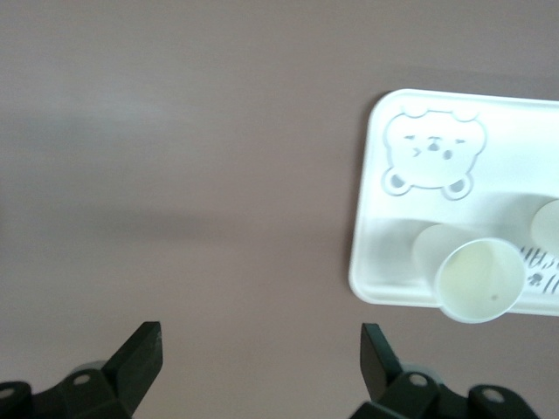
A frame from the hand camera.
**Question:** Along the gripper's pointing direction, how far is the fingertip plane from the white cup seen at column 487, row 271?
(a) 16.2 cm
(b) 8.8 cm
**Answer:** a

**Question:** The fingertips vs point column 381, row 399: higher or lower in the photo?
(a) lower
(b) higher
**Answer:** b

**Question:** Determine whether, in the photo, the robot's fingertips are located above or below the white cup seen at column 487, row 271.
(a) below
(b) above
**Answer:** a

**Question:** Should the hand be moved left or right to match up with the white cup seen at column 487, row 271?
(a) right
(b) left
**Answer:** a

